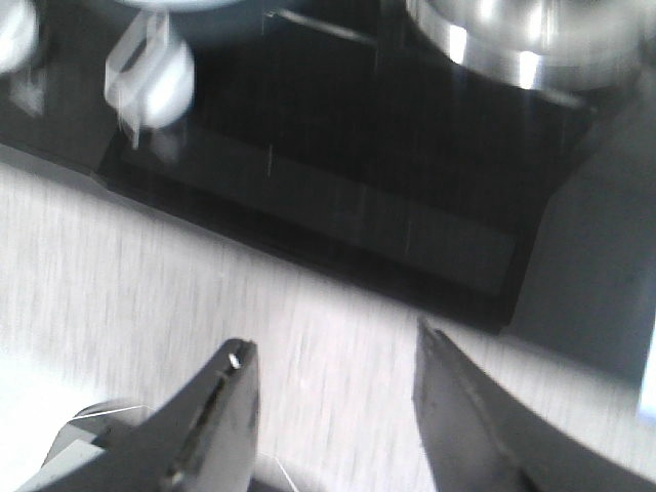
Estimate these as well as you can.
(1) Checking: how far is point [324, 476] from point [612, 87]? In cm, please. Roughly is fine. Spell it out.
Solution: twenty-four centimetres
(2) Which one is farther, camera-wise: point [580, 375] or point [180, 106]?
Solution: point [180, 106]
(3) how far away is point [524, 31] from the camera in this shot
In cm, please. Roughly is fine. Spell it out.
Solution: twenty-seven centimetres
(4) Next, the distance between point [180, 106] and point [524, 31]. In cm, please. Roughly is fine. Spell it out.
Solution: nineteen centimetres
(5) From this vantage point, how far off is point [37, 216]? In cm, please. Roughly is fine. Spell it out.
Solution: twenty-seven centimetres
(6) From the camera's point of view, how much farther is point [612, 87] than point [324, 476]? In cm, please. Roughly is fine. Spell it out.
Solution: four centimetres
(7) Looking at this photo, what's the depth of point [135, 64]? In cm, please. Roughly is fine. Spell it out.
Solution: twenty-five centimetres
